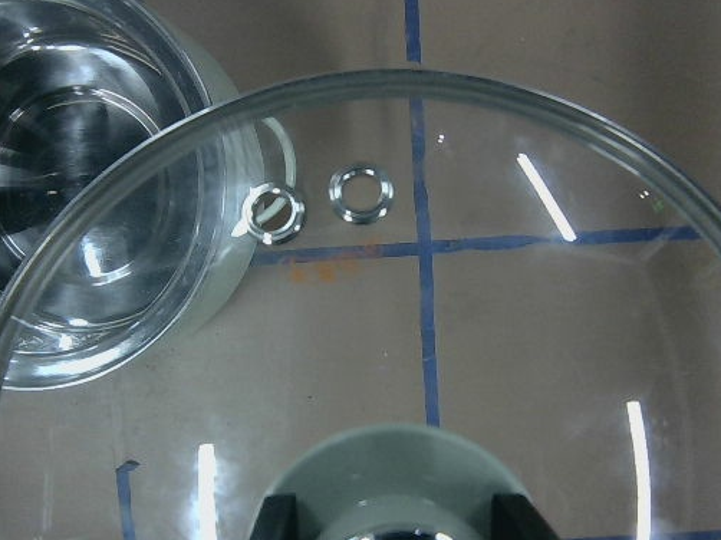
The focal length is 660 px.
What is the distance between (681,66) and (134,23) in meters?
0.371

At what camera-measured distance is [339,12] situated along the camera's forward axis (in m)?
0.480

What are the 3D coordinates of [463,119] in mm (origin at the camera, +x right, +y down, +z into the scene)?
(74, -109, 486)

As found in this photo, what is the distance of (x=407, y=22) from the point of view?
0.480 meters

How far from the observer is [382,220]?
0.494m

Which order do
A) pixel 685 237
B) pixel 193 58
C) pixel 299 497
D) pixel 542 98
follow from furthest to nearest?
pixel 685 237, pixel 193 58, pixel 542 98, pixel 299 497

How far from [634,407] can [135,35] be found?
427 millimetres

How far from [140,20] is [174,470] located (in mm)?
330

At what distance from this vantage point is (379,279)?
49.8cm

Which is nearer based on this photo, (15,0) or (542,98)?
(542,98)

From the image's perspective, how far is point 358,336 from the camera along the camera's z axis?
1.646 feet

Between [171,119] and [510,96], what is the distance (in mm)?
292

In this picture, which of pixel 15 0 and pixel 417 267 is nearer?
pixel 15 0

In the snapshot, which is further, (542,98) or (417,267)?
(417,267)

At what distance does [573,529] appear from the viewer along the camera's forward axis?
512 millimetres

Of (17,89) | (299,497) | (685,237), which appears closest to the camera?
(299,497)

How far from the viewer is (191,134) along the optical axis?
0.655ft

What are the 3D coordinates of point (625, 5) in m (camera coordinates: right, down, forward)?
(0.187, -0.188, 0.476)

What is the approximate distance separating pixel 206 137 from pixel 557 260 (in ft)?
1.153

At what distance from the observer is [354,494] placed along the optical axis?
0.448 ft

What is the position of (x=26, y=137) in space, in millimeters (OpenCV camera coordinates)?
(-229, -91, 454)

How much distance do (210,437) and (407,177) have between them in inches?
9.83

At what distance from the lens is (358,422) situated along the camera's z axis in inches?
19.96
